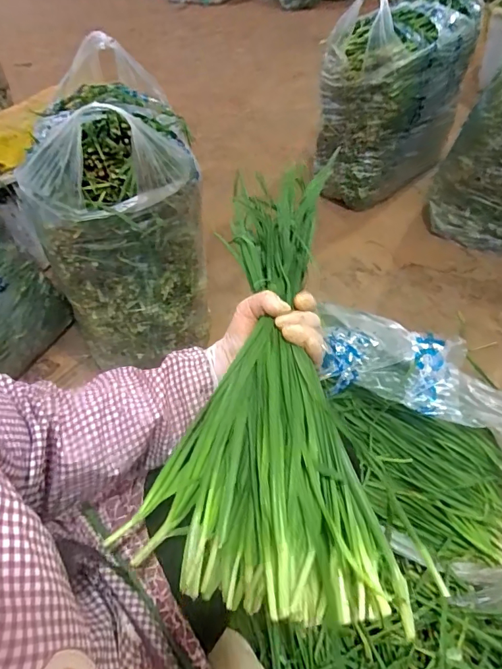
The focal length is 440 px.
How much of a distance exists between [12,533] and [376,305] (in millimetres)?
1246

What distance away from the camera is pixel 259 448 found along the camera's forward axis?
15.14 inches

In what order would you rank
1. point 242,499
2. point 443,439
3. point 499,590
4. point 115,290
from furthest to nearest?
point 115,290 → point 443,439 → point 499,590 → point 242,499

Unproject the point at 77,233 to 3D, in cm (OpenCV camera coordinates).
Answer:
(-32.8, -19.1, 81.7)

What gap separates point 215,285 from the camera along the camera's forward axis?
1.365 meters

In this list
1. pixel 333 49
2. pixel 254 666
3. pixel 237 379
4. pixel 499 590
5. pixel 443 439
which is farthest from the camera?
pixel 333 49

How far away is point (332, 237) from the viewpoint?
5.242ft

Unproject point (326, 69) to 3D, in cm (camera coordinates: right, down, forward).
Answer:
(23.2, -81.9, 130.4)

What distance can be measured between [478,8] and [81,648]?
1.715 m

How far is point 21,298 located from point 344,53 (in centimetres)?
114.7

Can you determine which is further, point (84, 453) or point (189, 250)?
point (189, 250)

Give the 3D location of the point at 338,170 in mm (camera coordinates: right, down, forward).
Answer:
(297, -560, 1459)

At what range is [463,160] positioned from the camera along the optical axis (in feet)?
4.098

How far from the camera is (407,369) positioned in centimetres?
80.3

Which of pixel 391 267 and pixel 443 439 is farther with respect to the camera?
pixel 391 267

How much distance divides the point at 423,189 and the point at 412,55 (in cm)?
70.2

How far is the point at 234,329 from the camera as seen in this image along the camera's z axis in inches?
18.06

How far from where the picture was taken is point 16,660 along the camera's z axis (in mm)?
210

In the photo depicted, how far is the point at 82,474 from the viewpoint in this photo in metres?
0.387

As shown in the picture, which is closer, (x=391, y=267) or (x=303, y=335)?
(x=303, y=335)

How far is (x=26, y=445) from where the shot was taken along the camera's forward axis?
1.121 feet

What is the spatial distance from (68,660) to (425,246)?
1437mm

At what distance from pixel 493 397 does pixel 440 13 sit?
3.895 feet
